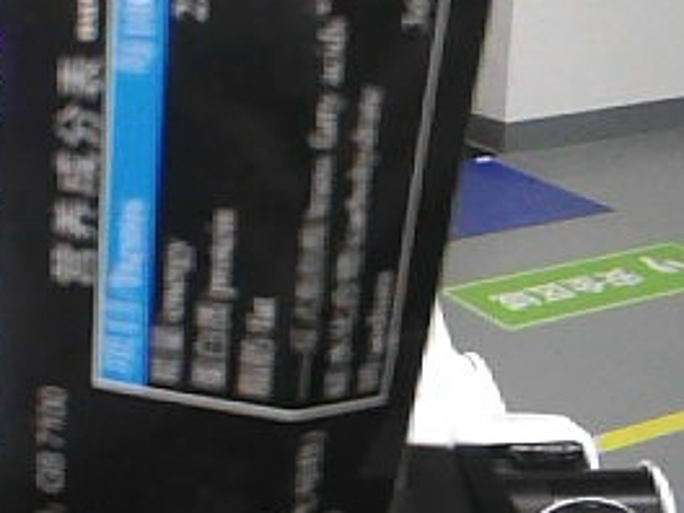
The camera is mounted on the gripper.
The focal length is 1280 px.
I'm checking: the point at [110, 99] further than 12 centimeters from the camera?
No
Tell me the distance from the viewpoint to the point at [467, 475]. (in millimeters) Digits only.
106
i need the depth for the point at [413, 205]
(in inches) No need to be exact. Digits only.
3
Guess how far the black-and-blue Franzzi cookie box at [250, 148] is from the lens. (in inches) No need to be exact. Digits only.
3
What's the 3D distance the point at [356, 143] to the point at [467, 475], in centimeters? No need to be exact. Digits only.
4
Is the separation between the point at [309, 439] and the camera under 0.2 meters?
Yes
